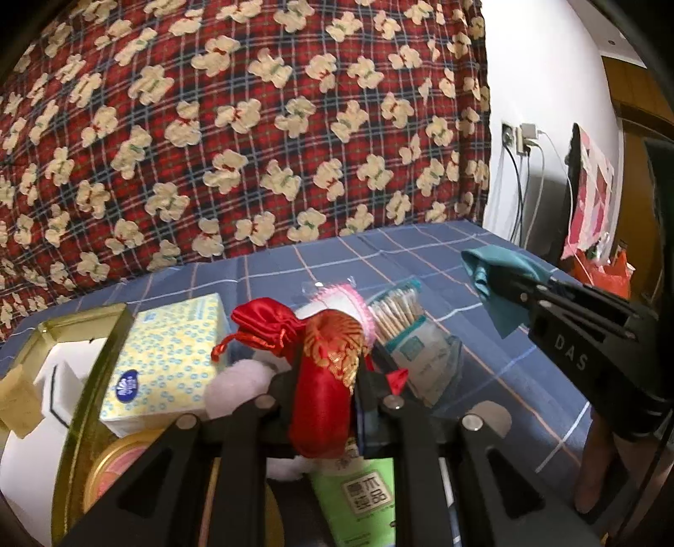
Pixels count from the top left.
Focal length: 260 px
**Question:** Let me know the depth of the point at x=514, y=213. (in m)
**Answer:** I'd say 0.662 m.

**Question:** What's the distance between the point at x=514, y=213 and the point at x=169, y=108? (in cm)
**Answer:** My estimate is 94.2 cm.

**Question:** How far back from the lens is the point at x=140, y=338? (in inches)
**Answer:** 6.5 in.

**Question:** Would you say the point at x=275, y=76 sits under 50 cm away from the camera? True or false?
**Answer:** true

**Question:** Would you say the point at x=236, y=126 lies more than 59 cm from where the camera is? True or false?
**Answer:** false

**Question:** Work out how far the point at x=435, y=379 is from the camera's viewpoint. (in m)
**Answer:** 0.165 m.

